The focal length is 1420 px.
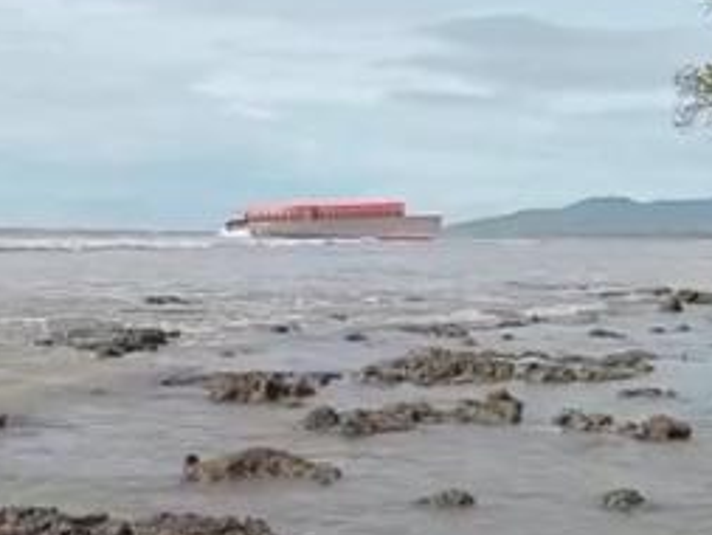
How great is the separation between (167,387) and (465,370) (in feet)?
14.5

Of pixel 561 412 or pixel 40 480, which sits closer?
pixel 40 480

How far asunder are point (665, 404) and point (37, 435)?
26.1 feet

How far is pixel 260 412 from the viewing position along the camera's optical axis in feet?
55.8

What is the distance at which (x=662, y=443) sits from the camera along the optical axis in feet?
48.1

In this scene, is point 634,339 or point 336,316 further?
point 336,316

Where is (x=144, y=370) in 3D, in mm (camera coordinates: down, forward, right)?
(1562, 21590, -3212)

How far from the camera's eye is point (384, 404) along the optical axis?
1780cm

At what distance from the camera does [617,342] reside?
27.7 m

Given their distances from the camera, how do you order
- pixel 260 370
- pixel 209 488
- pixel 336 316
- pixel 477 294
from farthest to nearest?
pixel 477 294
pixel 336 316
pixel 260 370
pixel 209 488

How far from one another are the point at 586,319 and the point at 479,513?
2408 centimetres

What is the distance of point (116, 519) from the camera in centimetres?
1031

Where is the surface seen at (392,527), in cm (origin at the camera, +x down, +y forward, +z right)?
(190, 1041, 27)

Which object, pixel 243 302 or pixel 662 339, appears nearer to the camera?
pixel 662 339

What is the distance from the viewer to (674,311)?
124 feet

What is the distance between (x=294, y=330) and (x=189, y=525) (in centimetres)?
2026

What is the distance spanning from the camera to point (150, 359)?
23.4 metres

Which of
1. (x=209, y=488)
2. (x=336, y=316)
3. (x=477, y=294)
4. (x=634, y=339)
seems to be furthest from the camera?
(x=477, y=294)

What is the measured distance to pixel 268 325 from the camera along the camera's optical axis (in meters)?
31.4

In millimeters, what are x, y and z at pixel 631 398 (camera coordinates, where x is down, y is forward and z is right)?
(1700, 18575, 3579)

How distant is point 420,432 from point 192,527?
615 centimetres

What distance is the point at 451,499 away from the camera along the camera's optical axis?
1131cm

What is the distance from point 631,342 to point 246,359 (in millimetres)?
8234
